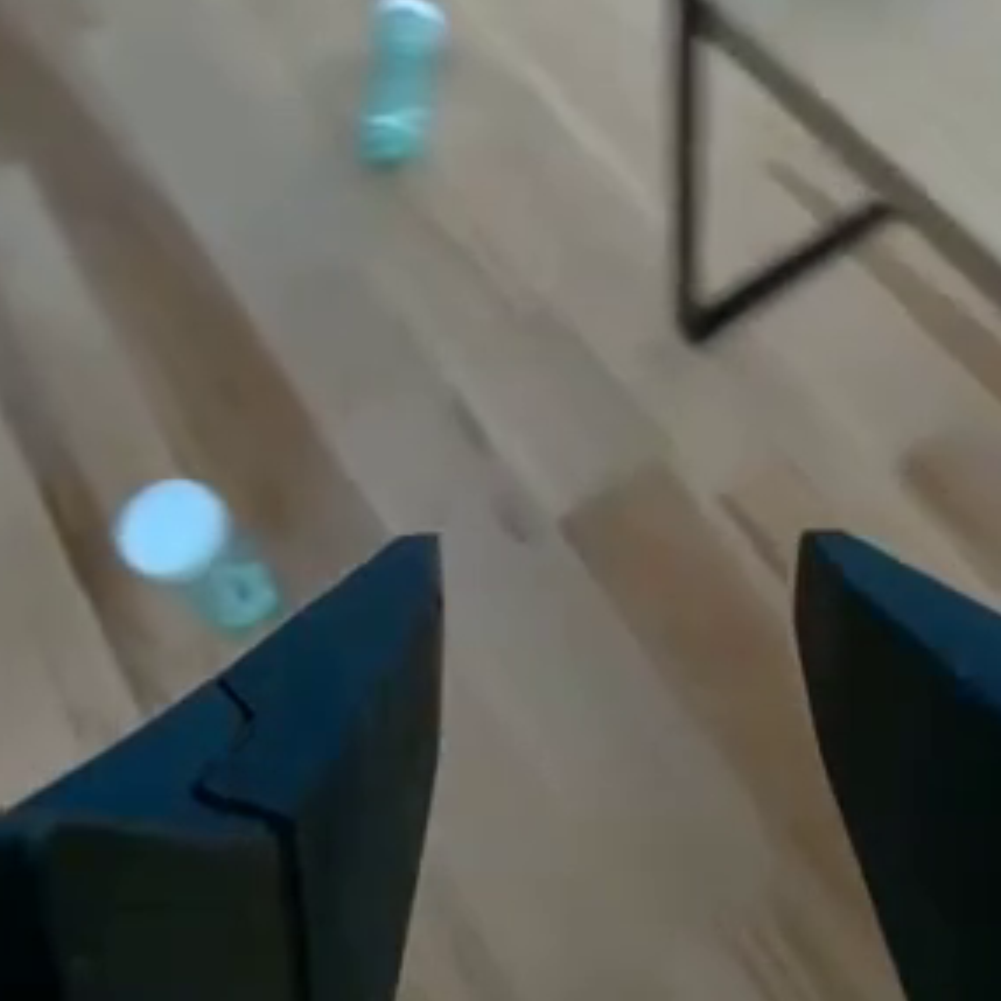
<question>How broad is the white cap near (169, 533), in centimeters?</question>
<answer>Approx. 2.7 cm</answer>
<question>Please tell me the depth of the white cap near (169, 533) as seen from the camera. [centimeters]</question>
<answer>Approx. 28.9 cm</answer>
